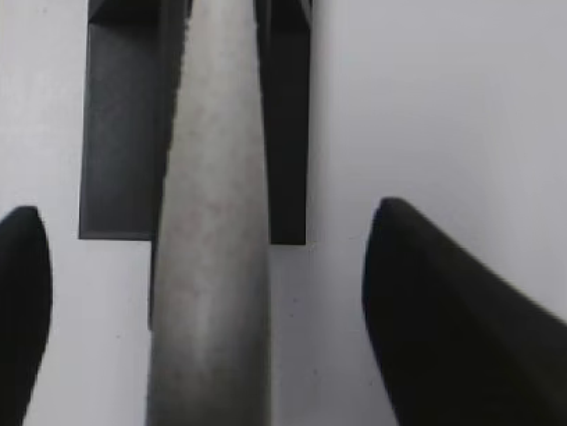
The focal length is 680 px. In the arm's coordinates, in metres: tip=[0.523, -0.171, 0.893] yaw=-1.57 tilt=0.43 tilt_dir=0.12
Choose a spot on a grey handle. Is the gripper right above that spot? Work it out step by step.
Grey handle: at (216, 223)
Where the gripper would land: (211, 258)
Error right in the image ≈ 0.002 m
Error up in the image ≈ 0.010 m
Image right, in the arm's axes = (cos(yaw), sin(yaw)) = (cos(-1.57), sin(-1.57)) = (0.001, -1.000)
Image up, in the arm's axes = (-sin(yaw), cos(yaw)) = (1.000, 0.001)
Move = error right * image right + error up * image up = 0.002 * (0.001, -1.000) + 0.010 * (1.000, 0.001) = (0.010, -0.002) m
New position = tip + move = (0.523, -0.171) + (0.010, -0.002) = (0.533, -0.173) m
Distance to move = sqrt(0.010^2 + (-0.002)^2) = 0.010 m
Lined up (within 0.02 m)? 0.010 < 0.02, so yes
